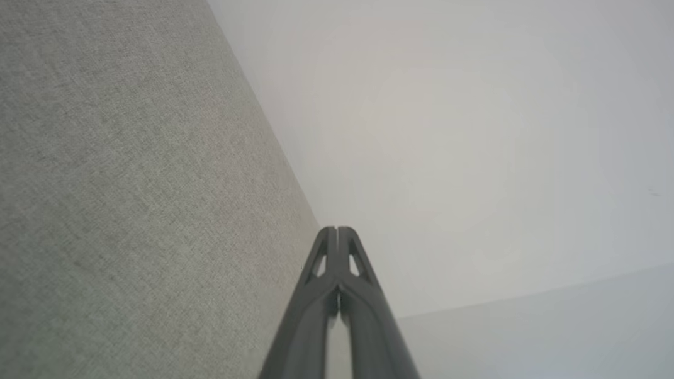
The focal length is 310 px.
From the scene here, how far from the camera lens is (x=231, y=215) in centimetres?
24.9

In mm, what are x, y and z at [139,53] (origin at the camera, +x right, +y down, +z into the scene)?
(-137, -94, 211)

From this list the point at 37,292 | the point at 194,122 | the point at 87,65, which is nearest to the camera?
the point at 37,292

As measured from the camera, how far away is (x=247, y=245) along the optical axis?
256 mm

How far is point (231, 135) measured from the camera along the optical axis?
0.954 feet

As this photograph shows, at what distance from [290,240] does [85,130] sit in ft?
0.69

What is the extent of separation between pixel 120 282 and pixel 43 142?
2.99 inches

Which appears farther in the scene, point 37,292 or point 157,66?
point 157,66

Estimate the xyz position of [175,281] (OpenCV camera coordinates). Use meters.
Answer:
(-0.096, 0.055, 0.184)

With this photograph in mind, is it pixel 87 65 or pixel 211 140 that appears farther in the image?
pixel 211 140

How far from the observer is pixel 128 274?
0.16m

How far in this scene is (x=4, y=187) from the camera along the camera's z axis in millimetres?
122

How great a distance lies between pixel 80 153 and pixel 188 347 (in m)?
0.12

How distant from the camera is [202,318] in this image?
0.639ft

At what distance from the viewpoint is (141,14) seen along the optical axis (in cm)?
22.7

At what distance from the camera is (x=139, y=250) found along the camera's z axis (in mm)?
169

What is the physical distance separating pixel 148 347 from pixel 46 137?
11.5cm

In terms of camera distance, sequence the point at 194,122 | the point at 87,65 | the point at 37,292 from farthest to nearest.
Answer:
the point at 194,122 → the point at 87,65 → the point at 37,292

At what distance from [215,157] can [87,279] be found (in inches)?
5.22

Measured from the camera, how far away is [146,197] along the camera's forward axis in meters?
0.18

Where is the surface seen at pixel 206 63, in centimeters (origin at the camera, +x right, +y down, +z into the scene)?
(-12.4, -12.0, 29.2)

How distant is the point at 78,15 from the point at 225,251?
174 mm

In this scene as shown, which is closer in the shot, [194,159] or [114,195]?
[114,195]
